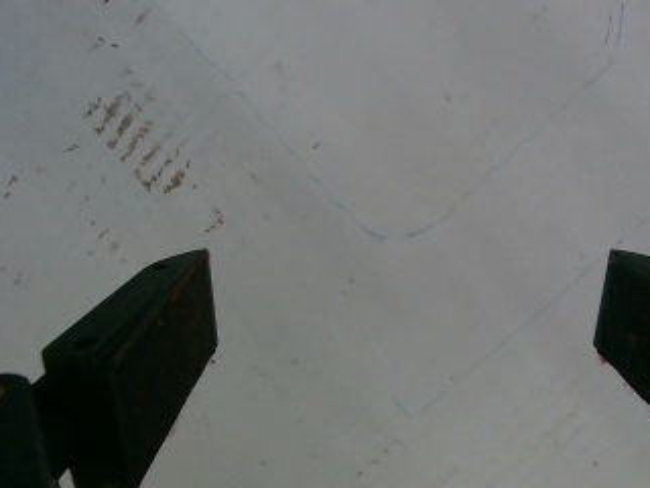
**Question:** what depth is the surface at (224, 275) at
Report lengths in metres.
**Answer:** The surface at (224, 275) lies at roughly 0.248m from the camera.

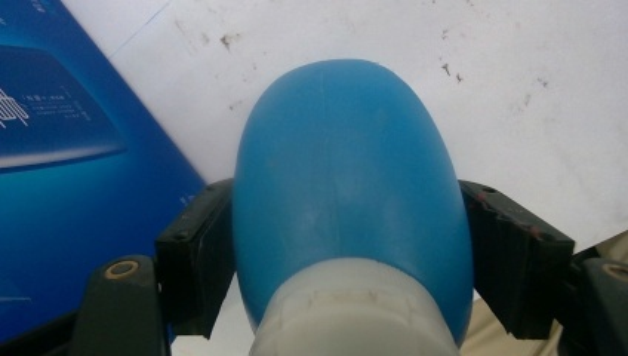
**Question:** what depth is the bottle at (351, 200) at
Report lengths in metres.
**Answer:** The bottle at (351, 200) lies at roughly 0.074m from the camera.

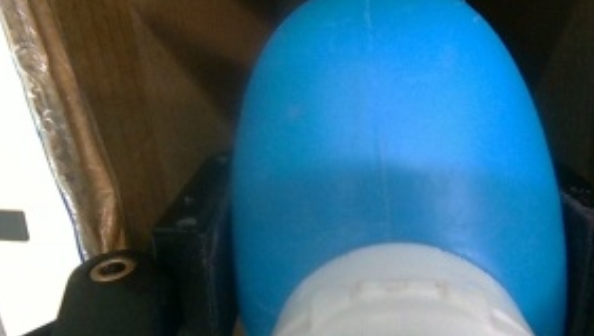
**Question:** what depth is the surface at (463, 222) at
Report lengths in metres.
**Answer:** The surface at (463, 222) lies at roughly 0.068m from the camera.

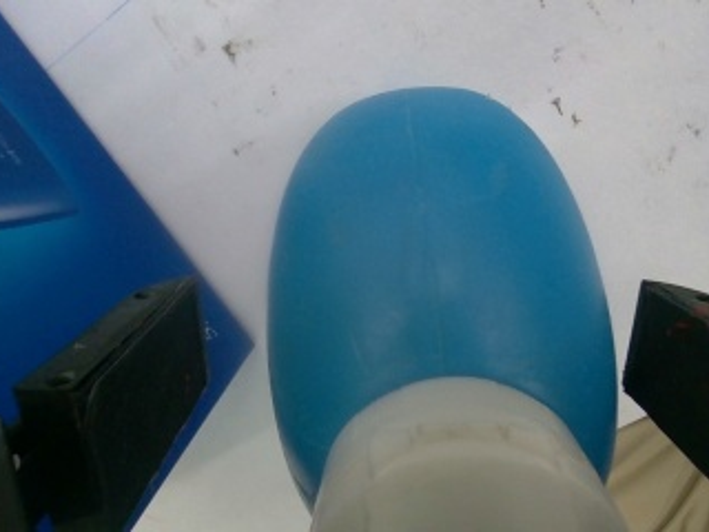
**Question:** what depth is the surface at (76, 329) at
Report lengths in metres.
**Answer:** The surface at (76, 329) lies at roughly 0.157m from the camera.

